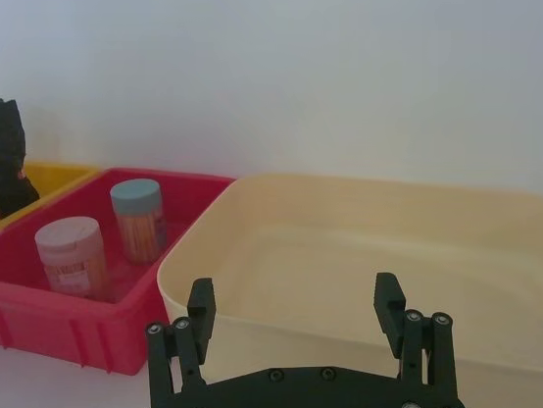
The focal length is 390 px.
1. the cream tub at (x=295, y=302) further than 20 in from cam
no
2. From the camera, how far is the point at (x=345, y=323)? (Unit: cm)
34.8 cm
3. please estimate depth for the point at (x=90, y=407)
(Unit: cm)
28.1 cm
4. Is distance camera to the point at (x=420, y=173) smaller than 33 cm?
no
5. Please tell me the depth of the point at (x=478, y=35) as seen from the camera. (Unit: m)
0.348 m
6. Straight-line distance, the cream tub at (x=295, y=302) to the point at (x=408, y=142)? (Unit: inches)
8.2 in
